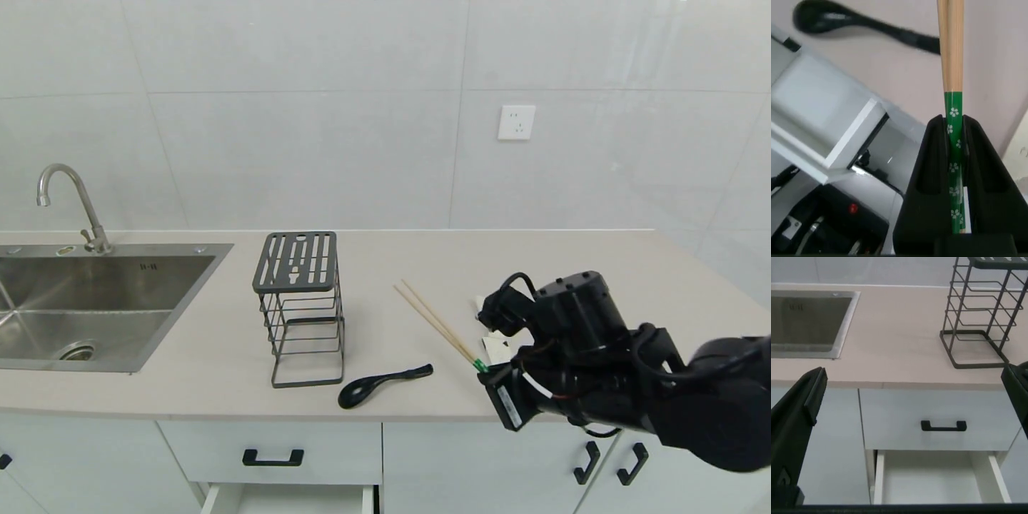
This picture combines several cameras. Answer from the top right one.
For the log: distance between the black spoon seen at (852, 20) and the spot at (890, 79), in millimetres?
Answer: About 68 mm, straight-line.
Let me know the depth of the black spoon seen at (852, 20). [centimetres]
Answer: Roughly 24.1 cm from the viewpoint.
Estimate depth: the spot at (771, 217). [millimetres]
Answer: I'd say 845 mm.
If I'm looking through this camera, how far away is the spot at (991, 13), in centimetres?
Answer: Estimated at 23.5 cm.
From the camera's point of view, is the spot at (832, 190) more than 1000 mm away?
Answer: no
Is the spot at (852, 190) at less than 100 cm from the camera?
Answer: yes
